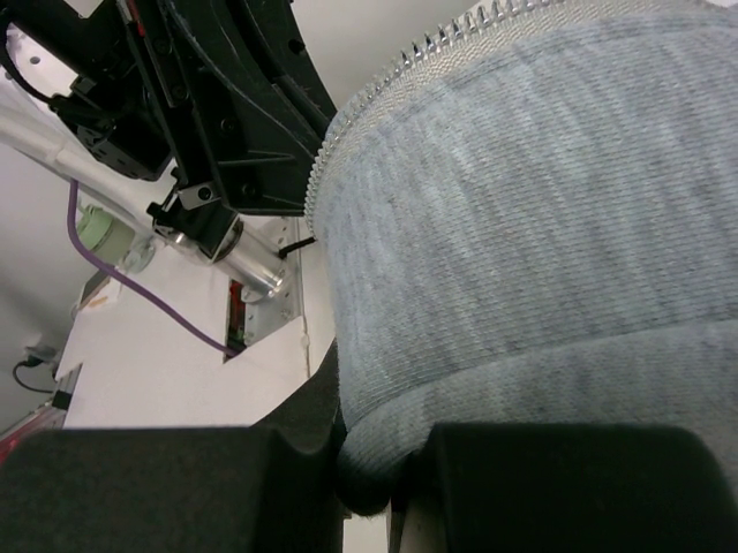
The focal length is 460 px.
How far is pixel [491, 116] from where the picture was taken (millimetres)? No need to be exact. 72 mm, roughly.
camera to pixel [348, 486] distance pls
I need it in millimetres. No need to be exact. It's 65 mm away.
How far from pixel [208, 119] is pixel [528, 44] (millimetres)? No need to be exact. Roughly 157 mm.
